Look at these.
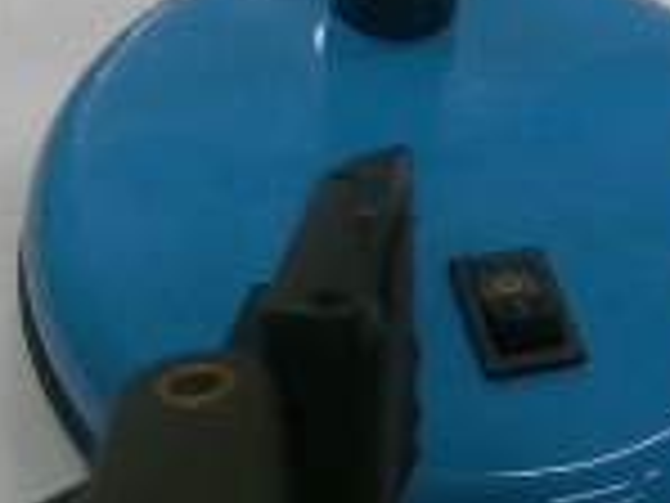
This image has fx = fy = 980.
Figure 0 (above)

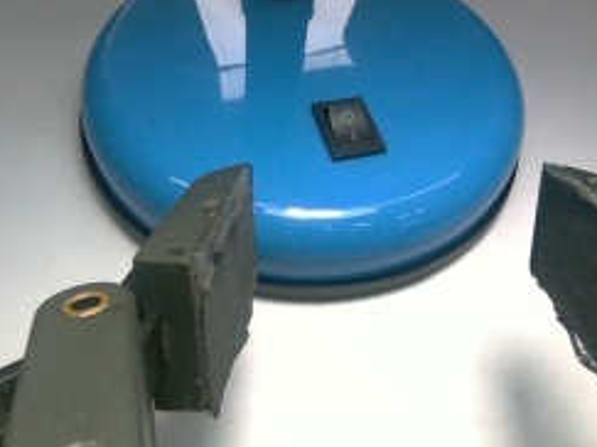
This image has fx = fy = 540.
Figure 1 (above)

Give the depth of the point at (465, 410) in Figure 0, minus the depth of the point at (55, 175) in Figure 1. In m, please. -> -0.029
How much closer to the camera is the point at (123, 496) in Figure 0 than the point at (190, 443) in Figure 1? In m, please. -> 0.061
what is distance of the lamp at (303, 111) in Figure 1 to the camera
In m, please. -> 0.149
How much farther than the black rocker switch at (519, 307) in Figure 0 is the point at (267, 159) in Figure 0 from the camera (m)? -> 0.022
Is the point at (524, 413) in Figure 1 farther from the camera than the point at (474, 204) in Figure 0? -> no
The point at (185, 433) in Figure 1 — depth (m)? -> 0.126
